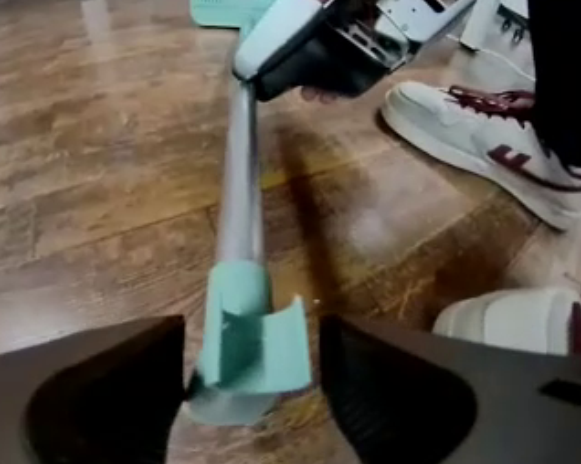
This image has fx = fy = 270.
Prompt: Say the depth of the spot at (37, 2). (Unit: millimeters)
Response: 487mm

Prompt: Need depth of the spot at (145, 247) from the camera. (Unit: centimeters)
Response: 18.4cm

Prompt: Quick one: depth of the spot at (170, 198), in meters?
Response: 0.211m

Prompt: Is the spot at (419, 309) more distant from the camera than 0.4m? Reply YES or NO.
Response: NO

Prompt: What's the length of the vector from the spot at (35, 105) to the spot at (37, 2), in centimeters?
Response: 83.2cm

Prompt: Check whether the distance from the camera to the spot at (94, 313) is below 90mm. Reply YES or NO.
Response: NO

